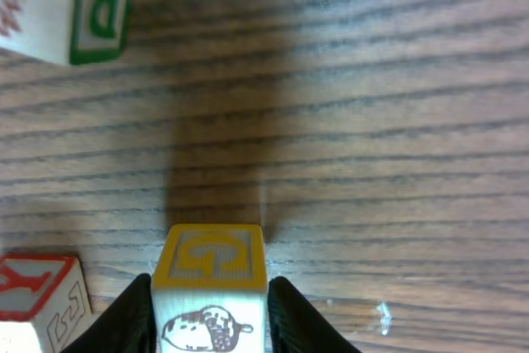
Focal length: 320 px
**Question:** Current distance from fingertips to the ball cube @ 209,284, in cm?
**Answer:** 1.8 centimeters

